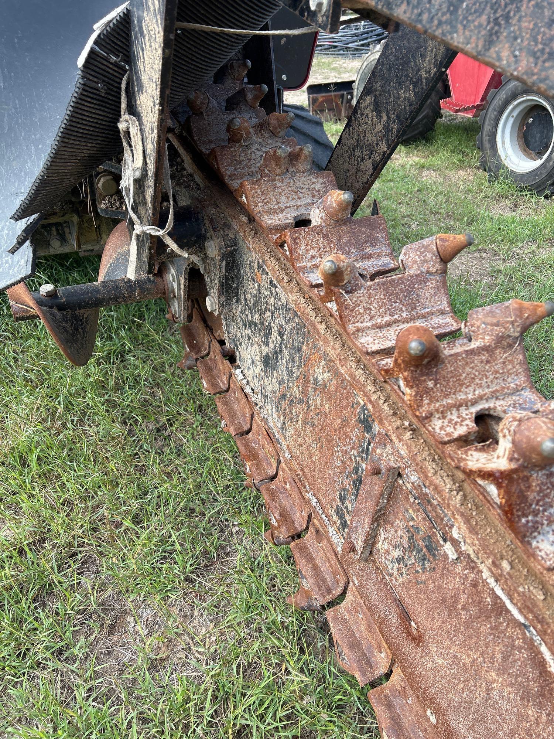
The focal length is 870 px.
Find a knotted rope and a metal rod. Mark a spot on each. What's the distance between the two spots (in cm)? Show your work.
Knotted rope: pixel (132, 175), depth ≈ 125.7 cm
Metal rod: pixel (103, 294), depth ≈ 149.0 cm
Offset across the image ≈ 17.5 cm
Depth offset = 149.0 - 125.7 = 23.3 cm
Distance = √(offset across the image² + depth offset²) = √(17.5² + 23.3²) = 29.1 cm
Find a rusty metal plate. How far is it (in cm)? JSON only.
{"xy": [470, 371], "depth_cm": 104.7}
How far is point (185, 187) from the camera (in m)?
1.65
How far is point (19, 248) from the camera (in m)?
1.55
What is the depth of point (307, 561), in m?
1.40
